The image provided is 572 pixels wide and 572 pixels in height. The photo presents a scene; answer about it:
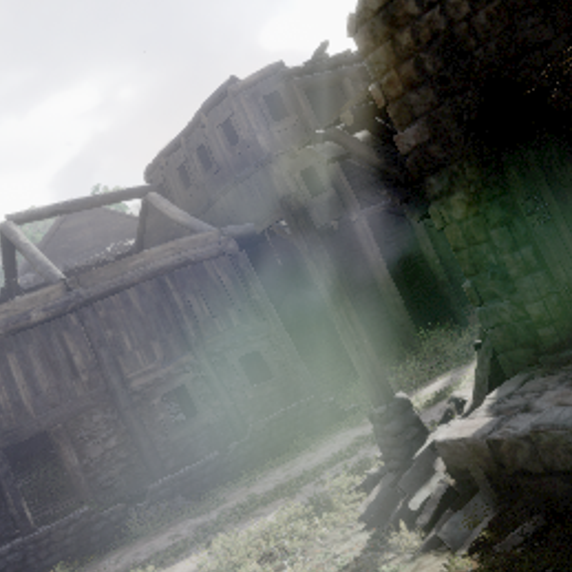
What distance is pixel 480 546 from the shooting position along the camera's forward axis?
763 centimetres

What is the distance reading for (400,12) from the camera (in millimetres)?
9854

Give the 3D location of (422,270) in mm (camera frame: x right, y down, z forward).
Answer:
(5380, -699, 27524)

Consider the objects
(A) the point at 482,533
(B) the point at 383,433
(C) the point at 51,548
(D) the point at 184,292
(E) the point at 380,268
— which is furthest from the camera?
(E) the point at 380,268

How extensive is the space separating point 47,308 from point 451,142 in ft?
39.5

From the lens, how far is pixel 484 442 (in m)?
8.49

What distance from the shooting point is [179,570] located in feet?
35.2

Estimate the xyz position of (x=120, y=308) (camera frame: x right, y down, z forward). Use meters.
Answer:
(-4.39, 0.51, 19.13)

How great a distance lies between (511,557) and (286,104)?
18.7 meters

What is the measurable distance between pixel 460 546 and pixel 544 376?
2713mm

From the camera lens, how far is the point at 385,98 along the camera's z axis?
10.6m

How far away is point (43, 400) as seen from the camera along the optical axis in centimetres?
1780

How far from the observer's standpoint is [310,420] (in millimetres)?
17291

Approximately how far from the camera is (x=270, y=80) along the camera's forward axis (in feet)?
77.2

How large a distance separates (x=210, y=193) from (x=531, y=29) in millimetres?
18786

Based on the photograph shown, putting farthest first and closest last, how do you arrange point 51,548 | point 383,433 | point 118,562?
point 51,548
point 118,562
point 383,433

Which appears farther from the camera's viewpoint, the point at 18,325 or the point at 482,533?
the point at 18,325

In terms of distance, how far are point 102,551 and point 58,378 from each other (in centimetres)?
525

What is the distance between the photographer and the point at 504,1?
8.66m

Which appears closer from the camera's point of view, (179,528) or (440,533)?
(440,533)

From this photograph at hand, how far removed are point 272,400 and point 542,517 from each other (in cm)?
1300

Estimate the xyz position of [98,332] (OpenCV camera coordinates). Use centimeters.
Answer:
(-483, 112, 1860)
